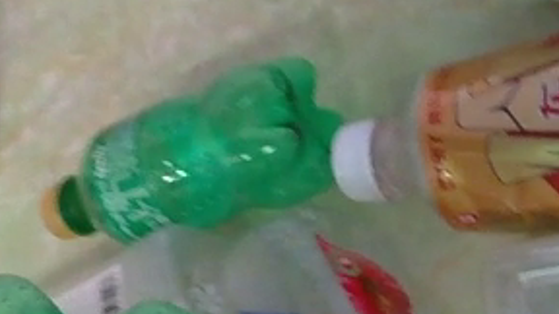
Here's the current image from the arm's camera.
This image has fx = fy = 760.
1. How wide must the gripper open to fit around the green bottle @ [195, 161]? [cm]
5.7 centimetres
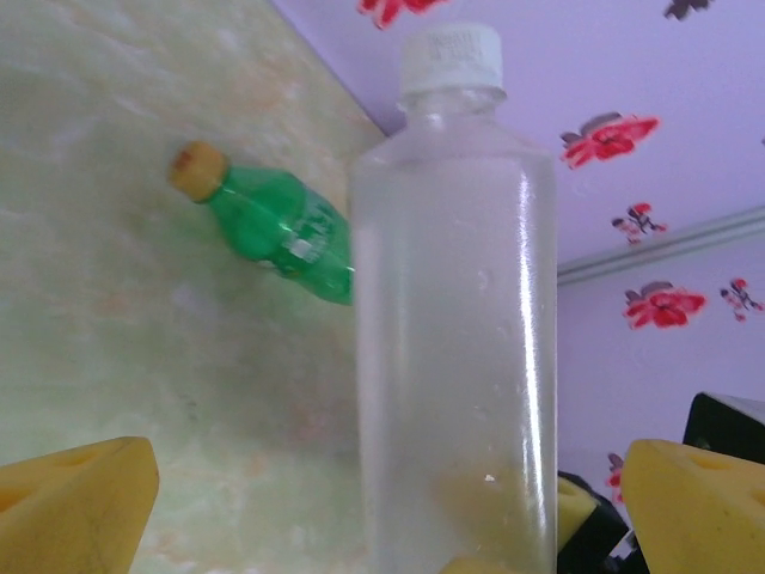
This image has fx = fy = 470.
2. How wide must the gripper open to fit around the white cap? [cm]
1.6 centimetres
